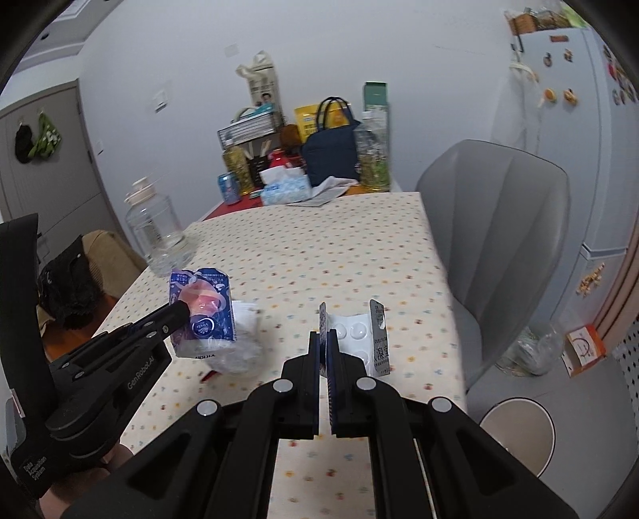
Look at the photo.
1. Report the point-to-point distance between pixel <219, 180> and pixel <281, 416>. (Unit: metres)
Straight line: 0.871 m.
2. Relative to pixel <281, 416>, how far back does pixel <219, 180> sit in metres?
It's 0.705 m deeper.
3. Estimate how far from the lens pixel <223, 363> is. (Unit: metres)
Its depth is about 0.237 m.
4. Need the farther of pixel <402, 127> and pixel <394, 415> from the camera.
That would be pixel <402, 127>.
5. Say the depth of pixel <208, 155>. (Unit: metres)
It's 1.047 m away.
